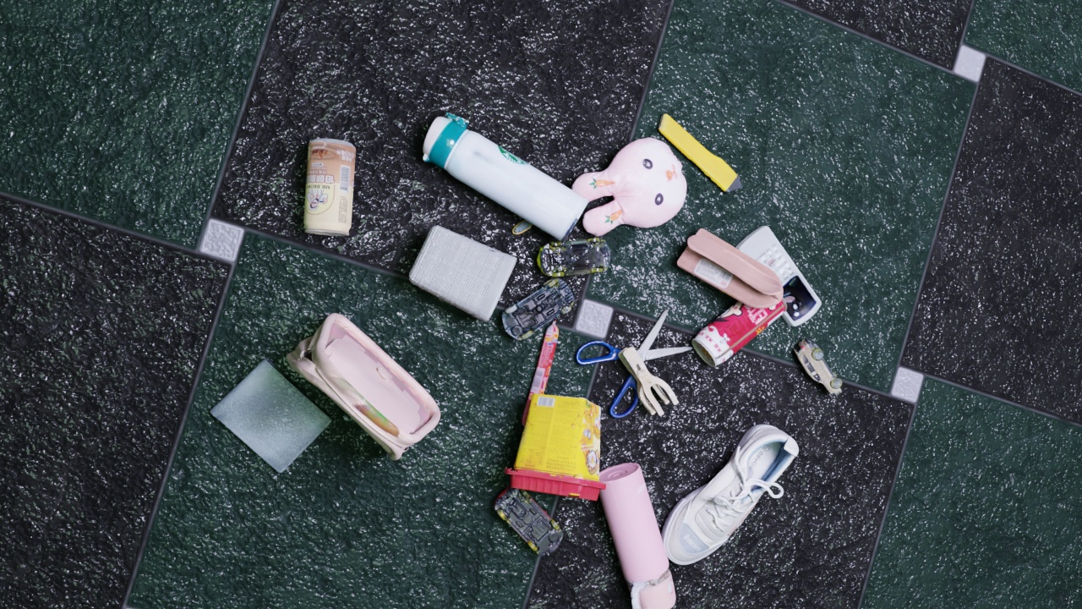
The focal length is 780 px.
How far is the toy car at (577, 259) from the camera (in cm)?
105.7
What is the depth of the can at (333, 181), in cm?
98.2
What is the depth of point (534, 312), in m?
1.032
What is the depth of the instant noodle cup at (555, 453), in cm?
101.2
